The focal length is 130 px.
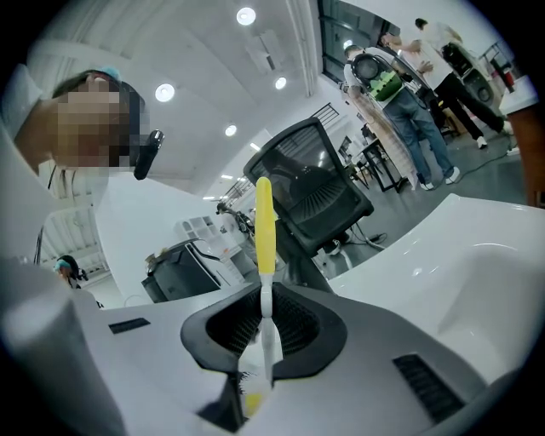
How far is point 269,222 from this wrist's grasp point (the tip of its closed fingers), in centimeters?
5.0

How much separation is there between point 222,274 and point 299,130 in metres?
1.44

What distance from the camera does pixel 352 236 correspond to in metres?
1.23

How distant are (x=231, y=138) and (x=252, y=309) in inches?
242.53

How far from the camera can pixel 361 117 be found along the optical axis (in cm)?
319.3

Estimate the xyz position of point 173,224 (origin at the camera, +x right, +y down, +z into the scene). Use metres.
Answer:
(-2.055, 0.115, 2.321)

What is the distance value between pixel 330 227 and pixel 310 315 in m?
0.63

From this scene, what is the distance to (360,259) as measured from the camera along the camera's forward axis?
86.9cm

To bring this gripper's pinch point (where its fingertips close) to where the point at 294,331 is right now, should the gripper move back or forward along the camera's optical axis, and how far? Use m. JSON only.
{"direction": "back", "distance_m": 0.035}

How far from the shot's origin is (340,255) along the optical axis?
3.766 feet

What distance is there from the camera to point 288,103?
4.53 meters

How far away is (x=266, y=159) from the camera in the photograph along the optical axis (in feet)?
1.88

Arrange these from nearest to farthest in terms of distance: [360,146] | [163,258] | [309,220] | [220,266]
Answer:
[309,220], [163,258], [220,266], [360,146]

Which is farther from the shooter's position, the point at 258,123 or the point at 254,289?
the point at 258,123

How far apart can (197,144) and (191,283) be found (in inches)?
199.46

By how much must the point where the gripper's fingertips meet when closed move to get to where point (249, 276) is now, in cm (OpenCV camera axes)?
(-45.1, 113.0, 239.4)

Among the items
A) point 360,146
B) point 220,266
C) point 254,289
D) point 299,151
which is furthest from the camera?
point 360,146

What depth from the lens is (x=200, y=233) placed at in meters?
2.69

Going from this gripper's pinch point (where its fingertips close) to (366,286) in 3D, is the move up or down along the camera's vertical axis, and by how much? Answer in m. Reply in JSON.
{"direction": "down", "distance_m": 0.061}

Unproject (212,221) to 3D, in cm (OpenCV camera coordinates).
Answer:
(-159.2, 8.0, 330.5)

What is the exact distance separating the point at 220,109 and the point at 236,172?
2819mm

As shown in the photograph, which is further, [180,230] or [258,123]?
[258,123]

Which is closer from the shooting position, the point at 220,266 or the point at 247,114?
the point at 220,266

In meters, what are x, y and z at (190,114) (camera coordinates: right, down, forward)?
(-2.541, -3.278, 2.980)

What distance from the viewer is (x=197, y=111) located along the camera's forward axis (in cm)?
304.4

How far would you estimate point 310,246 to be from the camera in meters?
0.64

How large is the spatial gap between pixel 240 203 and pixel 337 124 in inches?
211.31
